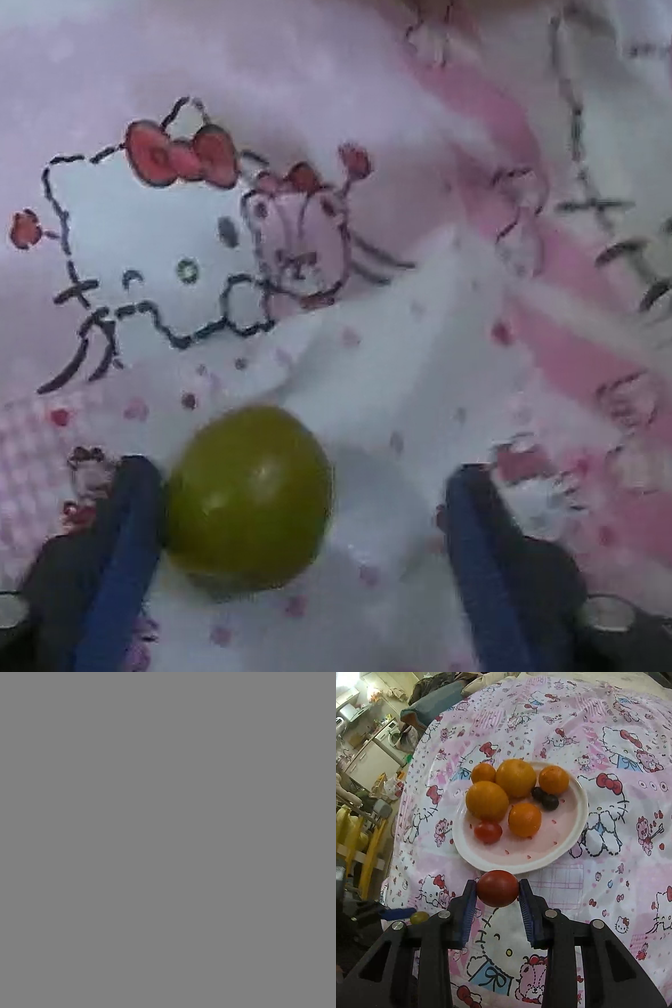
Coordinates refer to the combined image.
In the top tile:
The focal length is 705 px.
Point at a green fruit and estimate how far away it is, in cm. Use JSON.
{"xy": [252, 514], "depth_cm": 11.0}
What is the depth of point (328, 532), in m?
0.130
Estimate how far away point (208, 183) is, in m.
0.142
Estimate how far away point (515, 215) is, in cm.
15.8
